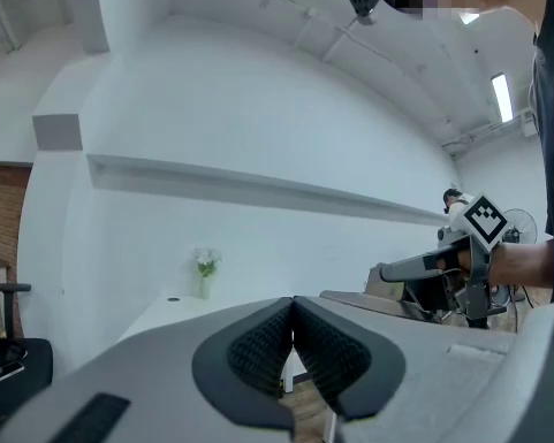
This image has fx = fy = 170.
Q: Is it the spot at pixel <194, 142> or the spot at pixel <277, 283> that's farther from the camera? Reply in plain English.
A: I'd go with the spot at pixel <277, 283>.
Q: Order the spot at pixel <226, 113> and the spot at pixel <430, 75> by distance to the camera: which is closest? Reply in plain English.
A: I'd say the spot at pixel <226, 113>.
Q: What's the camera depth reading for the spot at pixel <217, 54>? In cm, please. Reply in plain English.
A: Roughly 98.6 centimetres.
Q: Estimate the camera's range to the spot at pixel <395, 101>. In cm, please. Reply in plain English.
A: I'd estimate 179.4 centimetres.
